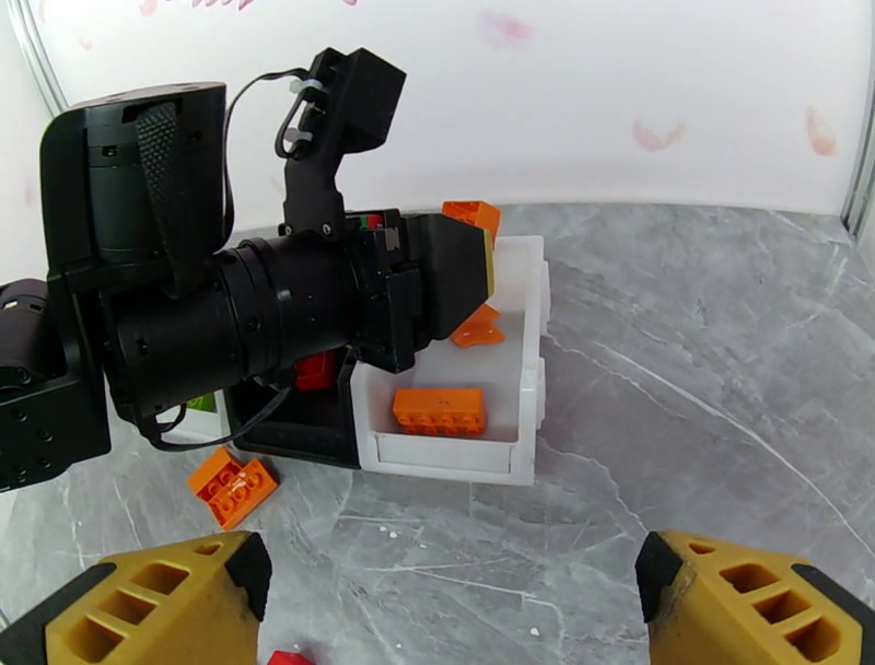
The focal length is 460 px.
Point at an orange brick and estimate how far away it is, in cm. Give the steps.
Location: (430, 411)
Opposite edges: (393, 412), (486, 412)
Size in pixels = 486 - 393 = 93 px
Physical size ≈ 6.7 cm
Depth = focal length · physical size / size in pixels = 460 · 6.7 / 93 = 33.1 cm
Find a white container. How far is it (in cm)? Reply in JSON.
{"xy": [387, 446], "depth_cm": 30.2}
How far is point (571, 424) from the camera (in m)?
0.329
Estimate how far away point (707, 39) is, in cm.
33.6
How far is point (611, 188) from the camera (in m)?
0.501
